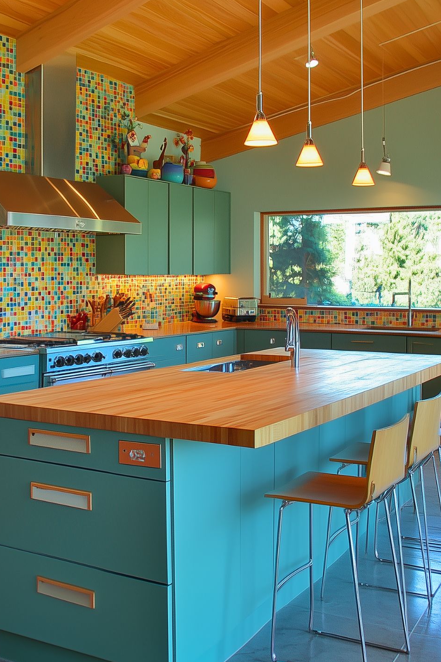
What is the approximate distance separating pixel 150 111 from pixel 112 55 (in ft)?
2.61

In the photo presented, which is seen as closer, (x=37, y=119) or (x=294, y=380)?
(x=294, y=380)

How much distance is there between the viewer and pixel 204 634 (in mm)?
2524

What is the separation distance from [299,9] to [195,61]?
1.02 meters

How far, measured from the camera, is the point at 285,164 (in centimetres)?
748

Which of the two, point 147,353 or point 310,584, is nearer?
point 310,584

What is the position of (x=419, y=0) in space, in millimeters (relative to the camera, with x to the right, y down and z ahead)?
(1490, -2470, 5450)

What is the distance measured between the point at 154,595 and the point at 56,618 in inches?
17.6

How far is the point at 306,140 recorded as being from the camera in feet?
11.8

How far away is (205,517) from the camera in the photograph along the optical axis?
252 cm

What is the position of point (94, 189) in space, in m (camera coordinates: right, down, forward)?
(-1.03, -1.15, 6.04)

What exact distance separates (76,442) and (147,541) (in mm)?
411

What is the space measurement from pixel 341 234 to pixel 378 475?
16.4 ft

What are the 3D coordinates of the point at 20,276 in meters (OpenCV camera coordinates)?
(-1.53, -0.42, 5.73)

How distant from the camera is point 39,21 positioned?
5246mm

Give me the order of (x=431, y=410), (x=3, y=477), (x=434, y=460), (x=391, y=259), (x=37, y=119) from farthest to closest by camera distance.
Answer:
(x=391, y=259)
(x=37, y=119)
(x=434, y=460)
(x=431, y=410)
(x=3, y=477)

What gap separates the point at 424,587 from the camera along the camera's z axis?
3.36 m

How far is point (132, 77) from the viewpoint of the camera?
6.40 m

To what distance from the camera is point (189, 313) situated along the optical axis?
25.4 ft

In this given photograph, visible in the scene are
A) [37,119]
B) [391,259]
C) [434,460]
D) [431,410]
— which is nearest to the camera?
[431,410]

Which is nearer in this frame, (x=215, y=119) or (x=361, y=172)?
(x=361, y=172)

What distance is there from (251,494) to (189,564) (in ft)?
1.67

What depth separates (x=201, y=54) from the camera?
6059mm
